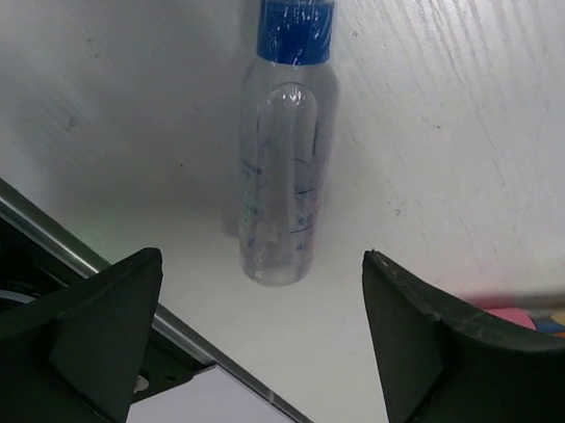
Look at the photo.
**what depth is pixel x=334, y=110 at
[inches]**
It's about 6.1 inches away.

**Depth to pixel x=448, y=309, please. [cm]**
That's 8.9 centimeters.

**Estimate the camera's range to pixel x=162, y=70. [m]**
It's 0.145 meters away.

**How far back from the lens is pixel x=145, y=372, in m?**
About 0.247 meters.

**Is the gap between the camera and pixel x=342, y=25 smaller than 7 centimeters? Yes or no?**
No

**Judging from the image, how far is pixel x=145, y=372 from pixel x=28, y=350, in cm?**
The distance is about 19.6 centimeters.

